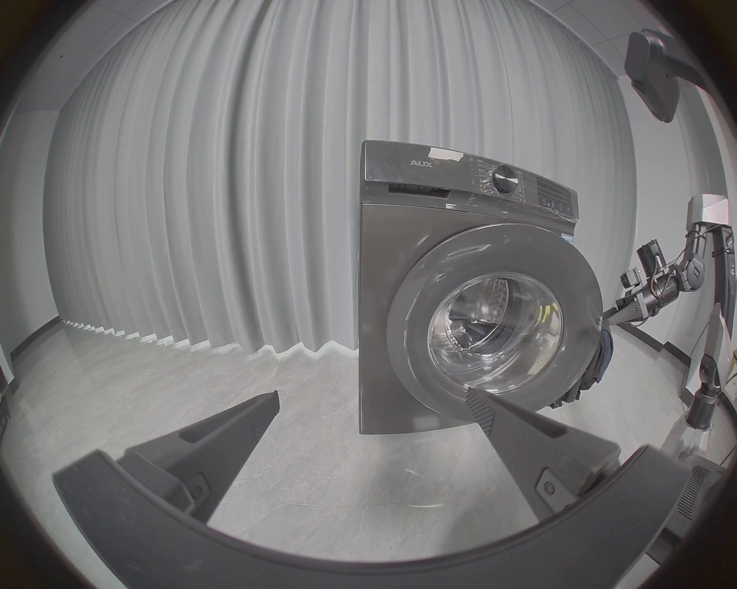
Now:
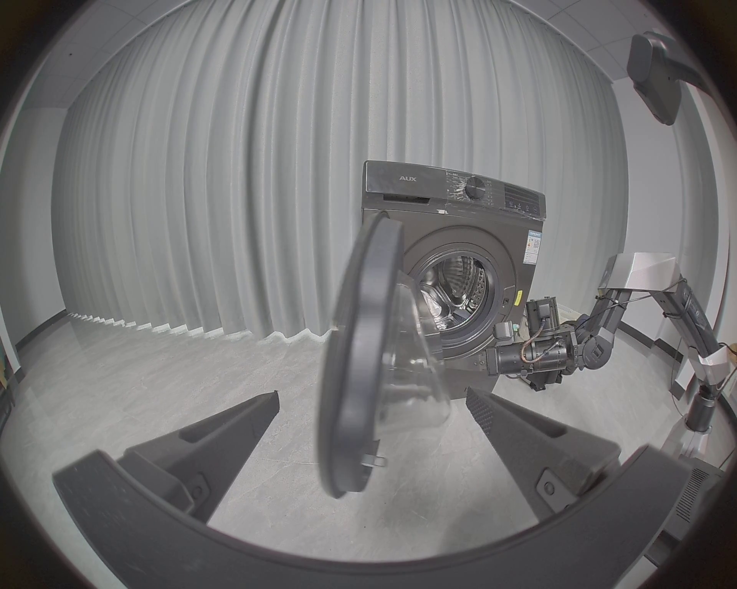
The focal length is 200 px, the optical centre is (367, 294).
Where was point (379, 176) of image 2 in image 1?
[382, 160]
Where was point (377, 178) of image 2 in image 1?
[380, 162]
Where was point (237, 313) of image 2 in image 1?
[224, 324]
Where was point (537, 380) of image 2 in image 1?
[558, 398]
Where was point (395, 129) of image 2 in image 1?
[398, 116]
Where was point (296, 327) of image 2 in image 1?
[288, 341]
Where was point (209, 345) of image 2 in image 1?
[197, 359]
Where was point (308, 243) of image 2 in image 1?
[299, 247]
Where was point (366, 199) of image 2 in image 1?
[365, 191]
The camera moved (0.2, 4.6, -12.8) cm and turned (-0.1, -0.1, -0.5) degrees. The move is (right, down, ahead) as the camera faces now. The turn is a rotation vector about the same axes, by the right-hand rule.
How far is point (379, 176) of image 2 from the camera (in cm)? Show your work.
In image 1: (382, 160)
Lens distortion: too large to triangulate
Depth by eye ≈ 45.5 cm
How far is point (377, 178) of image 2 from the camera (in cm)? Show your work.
In image 1: (380, 162)
Lens distortion: too large to triangulate
Depth by eye ≈ 45.6 cm
